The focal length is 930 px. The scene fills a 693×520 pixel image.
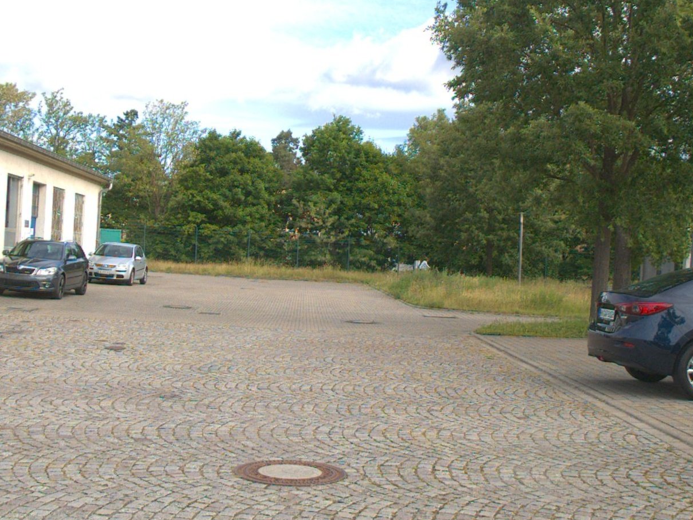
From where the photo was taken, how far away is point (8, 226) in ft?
96.7

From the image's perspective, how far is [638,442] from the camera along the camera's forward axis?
7.86 metres

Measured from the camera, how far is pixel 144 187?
6702 centimetres

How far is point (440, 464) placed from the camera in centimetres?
668

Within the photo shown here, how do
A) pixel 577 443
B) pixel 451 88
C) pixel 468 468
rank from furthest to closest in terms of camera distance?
pixel 451 88, pixel 577 443, pixel 468 468

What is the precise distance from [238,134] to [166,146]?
617cm

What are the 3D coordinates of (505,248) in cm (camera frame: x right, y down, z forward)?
(928, -62, 5470)

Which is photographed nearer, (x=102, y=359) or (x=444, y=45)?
(x=102, y=359)

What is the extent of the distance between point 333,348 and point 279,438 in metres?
7.04

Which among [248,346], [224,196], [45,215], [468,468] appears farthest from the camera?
[224,196]

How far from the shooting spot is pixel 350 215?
66.9 meters

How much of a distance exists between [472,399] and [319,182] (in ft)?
192

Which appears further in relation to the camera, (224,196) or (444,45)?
(224,196)

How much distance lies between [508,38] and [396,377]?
7.78m

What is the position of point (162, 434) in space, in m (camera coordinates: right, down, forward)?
(-1.48, 1.34, 7.40)

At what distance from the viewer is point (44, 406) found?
846cm

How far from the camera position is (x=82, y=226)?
122 ft

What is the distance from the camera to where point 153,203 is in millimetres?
69296

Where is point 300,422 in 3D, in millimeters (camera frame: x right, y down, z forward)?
(-403, 1352, 8117)

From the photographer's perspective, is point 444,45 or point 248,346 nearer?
point 248,346

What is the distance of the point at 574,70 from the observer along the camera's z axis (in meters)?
16.7

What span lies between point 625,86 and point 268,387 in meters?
9.57

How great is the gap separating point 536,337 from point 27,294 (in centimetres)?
1356
